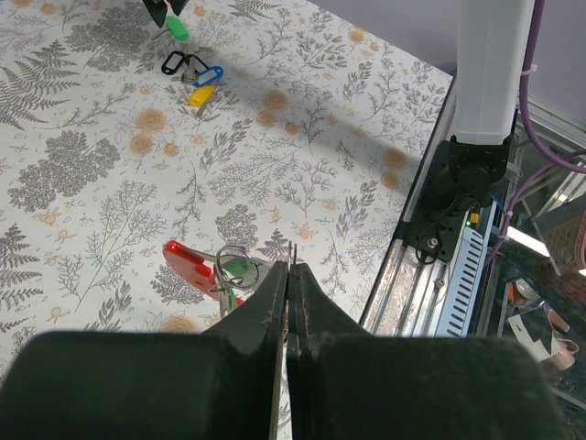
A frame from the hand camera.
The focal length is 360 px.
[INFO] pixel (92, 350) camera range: 1.3 in.
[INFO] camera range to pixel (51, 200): 16.4 in.
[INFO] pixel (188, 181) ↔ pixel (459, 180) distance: 13.4 in.
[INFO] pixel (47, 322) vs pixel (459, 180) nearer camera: Pixel (47, 322).
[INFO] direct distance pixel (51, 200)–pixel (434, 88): 24.0 in.
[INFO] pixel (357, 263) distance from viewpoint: 18.2 in.
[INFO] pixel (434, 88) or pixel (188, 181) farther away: Pixel (434, 88).
